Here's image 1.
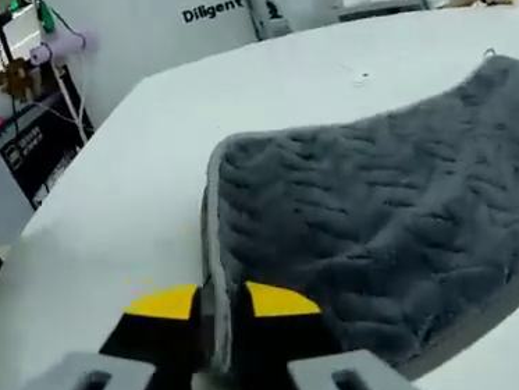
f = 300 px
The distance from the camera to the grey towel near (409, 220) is 13.3 centimetres.
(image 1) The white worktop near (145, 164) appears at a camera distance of 33.3 centimetres.
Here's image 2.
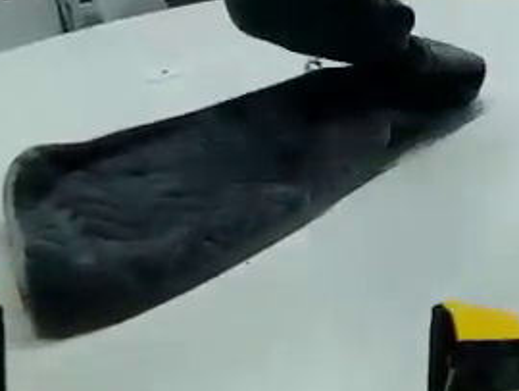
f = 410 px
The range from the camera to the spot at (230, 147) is 28.7 centimetres.
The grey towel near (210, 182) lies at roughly 25.9 centimetres from the camera.
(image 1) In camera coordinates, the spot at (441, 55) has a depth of 40.2 centimetres.
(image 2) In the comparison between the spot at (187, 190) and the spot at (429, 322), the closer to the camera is the spot at (429, 322).
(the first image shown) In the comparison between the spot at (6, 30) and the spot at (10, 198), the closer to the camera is the spot at (10, 198).
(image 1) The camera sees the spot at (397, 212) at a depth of 14.2 centimetres.
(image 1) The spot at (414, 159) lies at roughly 16.8 centimetres from the camera.
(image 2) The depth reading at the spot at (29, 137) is 38.1 centimetres.
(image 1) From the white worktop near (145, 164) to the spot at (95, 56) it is 242.6 centimetres.
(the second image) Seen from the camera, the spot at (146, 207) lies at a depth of 23.6 centimetres.
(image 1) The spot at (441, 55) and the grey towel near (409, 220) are 44.5 centimetres apart.
